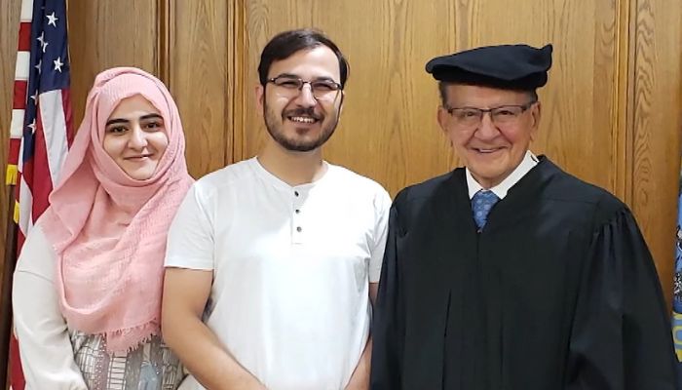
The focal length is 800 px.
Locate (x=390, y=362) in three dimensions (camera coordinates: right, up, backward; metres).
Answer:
(0.11, -0.38, -1.81)

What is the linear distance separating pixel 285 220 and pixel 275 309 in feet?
0.68

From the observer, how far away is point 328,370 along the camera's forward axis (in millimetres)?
1816

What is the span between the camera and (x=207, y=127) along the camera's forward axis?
8.72ft

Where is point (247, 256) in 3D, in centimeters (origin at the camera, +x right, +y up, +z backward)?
(-21, -14, -183)

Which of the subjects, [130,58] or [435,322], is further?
[130,58]

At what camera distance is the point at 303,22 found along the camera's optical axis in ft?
8.62

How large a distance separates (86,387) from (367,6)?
4.77 ft

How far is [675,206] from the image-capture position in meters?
2.49

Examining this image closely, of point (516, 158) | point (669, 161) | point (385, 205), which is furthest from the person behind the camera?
point (669, 161)

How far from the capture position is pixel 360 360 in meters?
1.88

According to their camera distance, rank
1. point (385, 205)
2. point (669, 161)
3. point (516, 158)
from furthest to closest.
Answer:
point (669, 161)
point (385, 205)
point (516, 158)

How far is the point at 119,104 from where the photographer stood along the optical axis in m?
2.01

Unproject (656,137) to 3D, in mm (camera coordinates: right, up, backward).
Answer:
(978, 177, -2490)

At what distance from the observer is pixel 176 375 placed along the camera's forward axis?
197cm

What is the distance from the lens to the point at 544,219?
64.9 inches

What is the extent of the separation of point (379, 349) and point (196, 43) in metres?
1.32

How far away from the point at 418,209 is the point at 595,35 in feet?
3.50

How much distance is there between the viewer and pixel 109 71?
6.80 ft

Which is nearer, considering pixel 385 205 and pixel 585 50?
pixel 385 205

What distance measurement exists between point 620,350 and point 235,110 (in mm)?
1521

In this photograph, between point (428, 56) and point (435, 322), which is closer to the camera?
point (435, 322)

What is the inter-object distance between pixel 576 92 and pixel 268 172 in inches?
44.1
